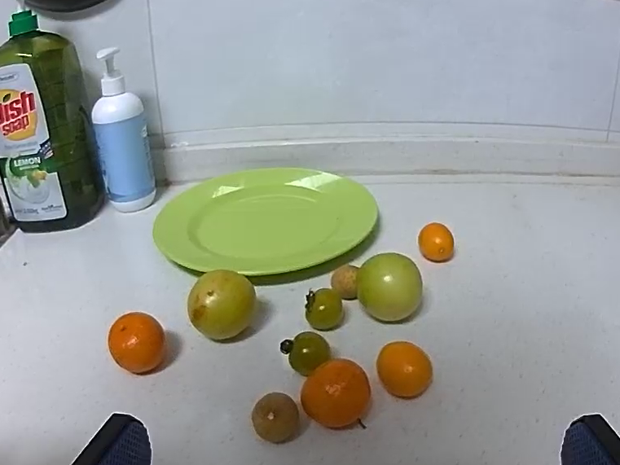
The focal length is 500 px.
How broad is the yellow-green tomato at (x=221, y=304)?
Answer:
about 2.0 inches
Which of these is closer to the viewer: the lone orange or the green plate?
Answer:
the lone orange
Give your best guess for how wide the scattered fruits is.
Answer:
about 1.6 inches
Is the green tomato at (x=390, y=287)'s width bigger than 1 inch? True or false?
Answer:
true
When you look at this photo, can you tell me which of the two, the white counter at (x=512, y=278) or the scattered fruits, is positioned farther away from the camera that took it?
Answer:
the white counter
